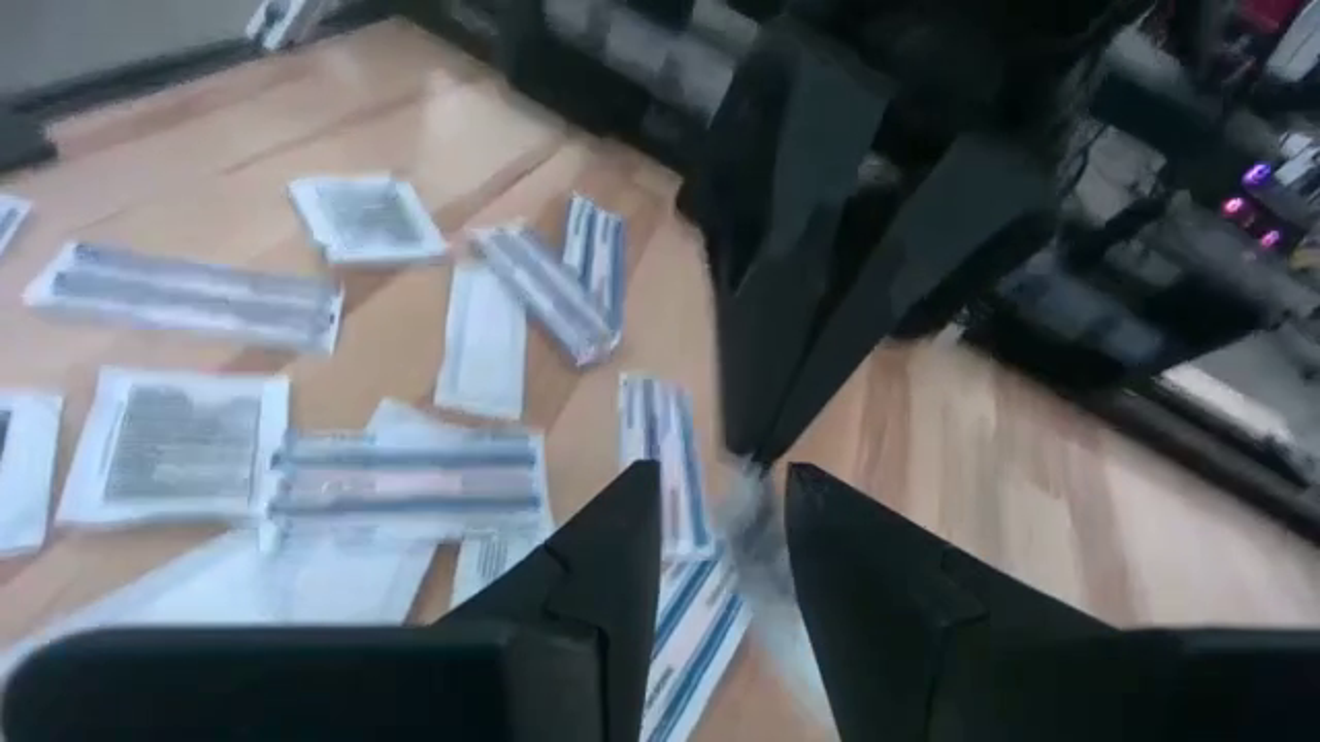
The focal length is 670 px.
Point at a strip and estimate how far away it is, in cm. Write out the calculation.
Pixel: (483, 369)
Opposite edges: (446, 334), (525, 346)
Size in the image = √((525 - 446)² + (346 - 334)²) = 80 px
Actual size ≈ 3.3 cm
Distance from the camera = focal length × actual size / size in the image = 670 × 3.3 / 80 = 27.6 cm
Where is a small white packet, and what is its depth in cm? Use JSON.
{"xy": [180, 440], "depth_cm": 20.5}
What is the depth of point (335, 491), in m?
0.21
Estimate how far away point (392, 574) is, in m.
0.20
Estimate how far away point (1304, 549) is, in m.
0.45
